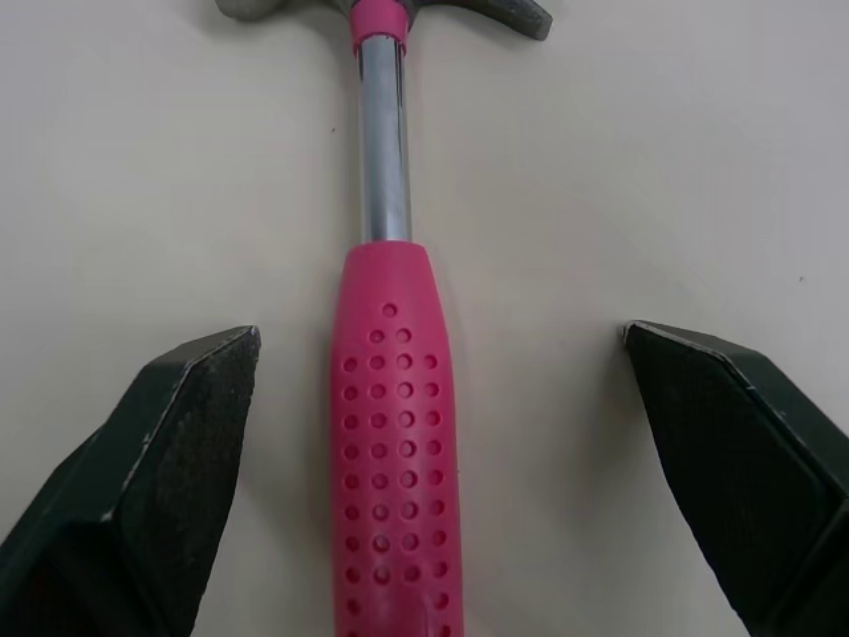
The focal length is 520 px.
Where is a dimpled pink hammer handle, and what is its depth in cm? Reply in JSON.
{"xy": [393, 447], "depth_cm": 8.2}
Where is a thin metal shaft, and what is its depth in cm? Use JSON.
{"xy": [385, 179], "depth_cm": 9.7}
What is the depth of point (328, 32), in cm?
11.0
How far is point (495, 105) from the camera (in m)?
0.106
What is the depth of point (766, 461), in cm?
6.2
